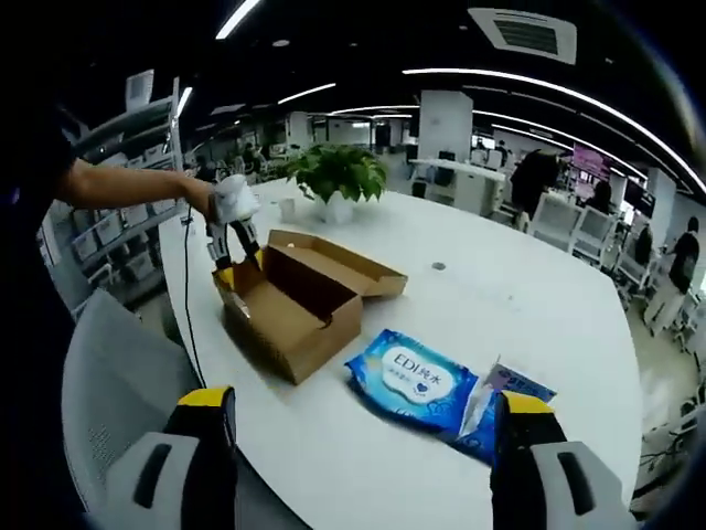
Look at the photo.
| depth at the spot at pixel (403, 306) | 478 millimetres. |
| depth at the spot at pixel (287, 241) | 559 millimetres. |
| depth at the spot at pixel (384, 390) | 292 millimetres. |
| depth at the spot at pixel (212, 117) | 3721 millimetres. |
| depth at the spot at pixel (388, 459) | 233 millimetres. |
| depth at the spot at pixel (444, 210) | 1023 millimetres. |
